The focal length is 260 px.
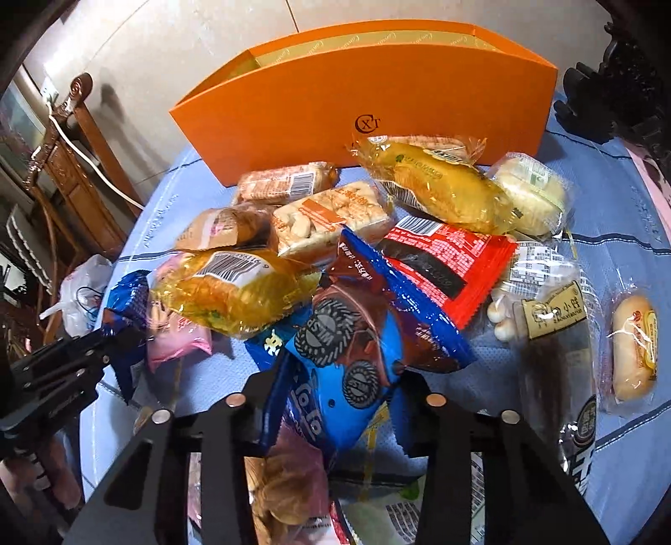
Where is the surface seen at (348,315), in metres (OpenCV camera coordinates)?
(0.004, 0.011, 0.100)

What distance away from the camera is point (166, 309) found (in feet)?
0.537

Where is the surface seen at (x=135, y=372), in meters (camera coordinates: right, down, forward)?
(-0.163, 0.070, 0.152)

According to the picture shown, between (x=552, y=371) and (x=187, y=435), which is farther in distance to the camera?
(x=552, y=371)

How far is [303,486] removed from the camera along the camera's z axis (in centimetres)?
8.0

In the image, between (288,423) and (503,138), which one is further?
(503,138)

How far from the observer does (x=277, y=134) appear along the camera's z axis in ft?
0.624

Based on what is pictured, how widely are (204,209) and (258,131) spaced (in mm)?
111

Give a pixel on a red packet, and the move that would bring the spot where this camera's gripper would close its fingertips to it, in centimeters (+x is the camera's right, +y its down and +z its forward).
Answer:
(445, 268), offset (5.2, -4.5, -0.9)

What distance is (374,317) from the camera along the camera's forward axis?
9.8 centimetres

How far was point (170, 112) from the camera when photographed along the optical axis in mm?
157

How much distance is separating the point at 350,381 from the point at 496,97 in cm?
21.3

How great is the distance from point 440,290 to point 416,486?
105 millimetres

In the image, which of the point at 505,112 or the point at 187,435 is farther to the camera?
the point at 505,112

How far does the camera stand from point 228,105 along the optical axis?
15.9 centimetres

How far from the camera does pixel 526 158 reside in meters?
0.138

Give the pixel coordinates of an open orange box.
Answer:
(378, 113)

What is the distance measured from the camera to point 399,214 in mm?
160

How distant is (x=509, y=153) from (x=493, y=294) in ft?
0.399
